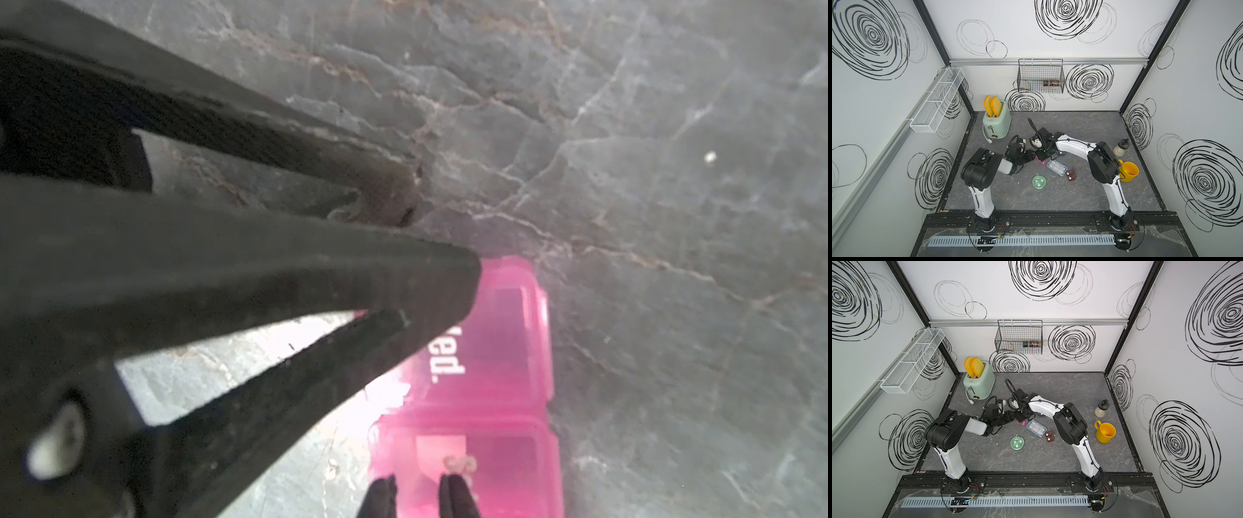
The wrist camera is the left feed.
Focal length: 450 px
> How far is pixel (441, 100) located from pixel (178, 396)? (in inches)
4.5 in
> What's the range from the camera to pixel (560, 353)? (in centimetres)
11.1 cm
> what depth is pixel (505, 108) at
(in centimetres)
10.3 cm
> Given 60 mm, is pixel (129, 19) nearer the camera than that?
no
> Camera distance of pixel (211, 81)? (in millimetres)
81 mm
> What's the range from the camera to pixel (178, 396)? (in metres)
0.140 m
